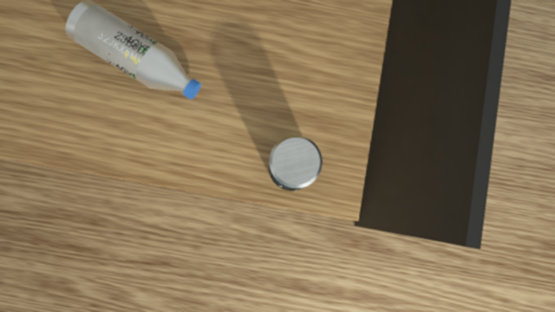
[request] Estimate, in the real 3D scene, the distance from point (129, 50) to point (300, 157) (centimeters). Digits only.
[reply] 30
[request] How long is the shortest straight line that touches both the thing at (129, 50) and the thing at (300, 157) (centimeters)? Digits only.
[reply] 15
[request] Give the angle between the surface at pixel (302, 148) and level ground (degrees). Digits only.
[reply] 0
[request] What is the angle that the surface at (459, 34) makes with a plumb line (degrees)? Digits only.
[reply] 0
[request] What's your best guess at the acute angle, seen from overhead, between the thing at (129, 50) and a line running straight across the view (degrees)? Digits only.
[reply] 32
